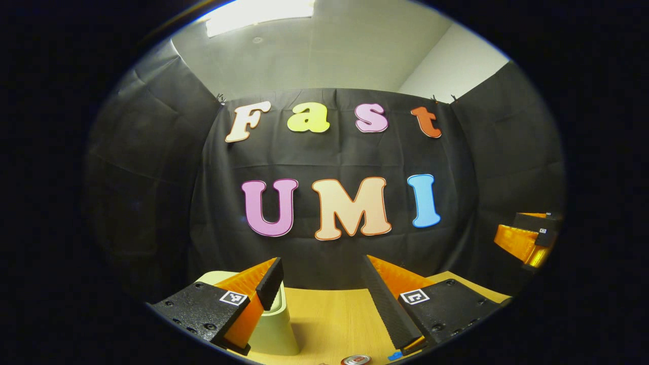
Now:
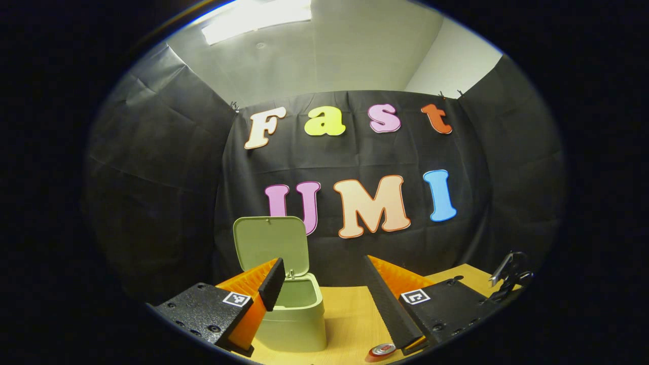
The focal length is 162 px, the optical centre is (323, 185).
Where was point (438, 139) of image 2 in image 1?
[426, 143]
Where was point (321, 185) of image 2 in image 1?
[299, 184]
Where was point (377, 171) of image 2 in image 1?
[359, 171]
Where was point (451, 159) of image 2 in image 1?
[438, 164]
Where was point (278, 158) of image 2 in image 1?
[257, 153]
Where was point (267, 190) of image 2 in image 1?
[244, 186]
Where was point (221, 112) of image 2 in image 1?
[205, 103]
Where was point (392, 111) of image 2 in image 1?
[380, 111]
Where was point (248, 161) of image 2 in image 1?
[227, 155]
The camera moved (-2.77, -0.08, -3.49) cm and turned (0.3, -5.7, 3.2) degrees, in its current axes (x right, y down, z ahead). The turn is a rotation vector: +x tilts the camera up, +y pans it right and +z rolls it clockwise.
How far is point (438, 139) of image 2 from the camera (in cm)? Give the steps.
Same point in image 1: (426, 143)
Lens distortion: too large to triangulate
Estimated depth ≈ 69.3 cm
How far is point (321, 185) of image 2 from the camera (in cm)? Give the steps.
Same point in image 1: (299, 184)
Lens distortion: small
With the camera's turn undone = (299, 184) rotated by (-0.3, 5.7, -3.2) degrees = (315, 186)
Shift in x = 315 - 321 = -6 px, too small to triangulate
Estimated depth ≈ 75.9 cm
